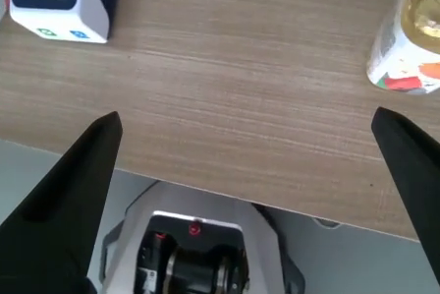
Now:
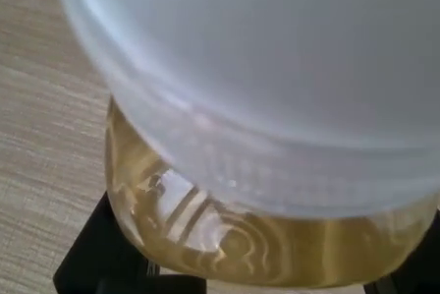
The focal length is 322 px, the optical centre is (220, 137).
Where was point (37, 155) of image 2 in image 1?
[203, 42]
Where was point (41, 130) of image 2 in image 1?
[202, 27]
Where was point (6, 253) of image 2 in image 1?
[199, 97]
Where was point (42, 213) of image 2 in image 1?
[214, 73]
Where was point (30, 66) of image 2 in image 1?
out of view
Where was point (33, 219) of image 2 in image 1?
[210, 77]
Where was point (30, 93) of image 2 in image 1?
[189, 6]
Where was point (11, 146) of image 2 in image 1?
[186, 39]
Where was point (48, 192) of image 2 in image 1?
[215, 61]
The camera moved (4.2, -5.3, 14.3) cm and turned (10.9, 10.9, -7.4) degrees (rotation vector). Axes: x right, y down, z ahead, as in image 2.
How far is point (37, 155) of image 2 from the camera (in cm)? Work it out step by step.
In image 1: (203, 42)
Lens distortion: small
Corrected for the turn = (203, 42) rotated by (-10.9, -10.9, 7.4) degrees = (151, 99)
Shift in x = 151 − 37 = 114 px
Pixels from centre = 151 − 220 = -69 px
Depth = (focal length × move right − pixels from centre × move ahead) / shift = (322 × 4.2 − (-69) × 14.3) / 114 = (1352.4 − (-986.7)) / 114 = 2339.1 / 114 = 20.5 cm
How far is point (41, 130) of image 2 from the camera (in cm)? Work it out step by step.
In image 1: (202, 27)
Lens distortion: small
Corrected for the turn = (202, 27) rotated by (-10.9, -10.9, 7.4) degrees = (152, 85)
Shift in x = 152 − 41 = 111 px
Pixels from centre = 152 − 220 = -68 px
Depth = (focal length × move right − pixels from centre × move ahead) / shift = (322 × 4.2 − (-68) × 14.3) / 111 = (1352.4 − (-972.4)) / 111 = 2324.8 / 111 = 20.9 cm
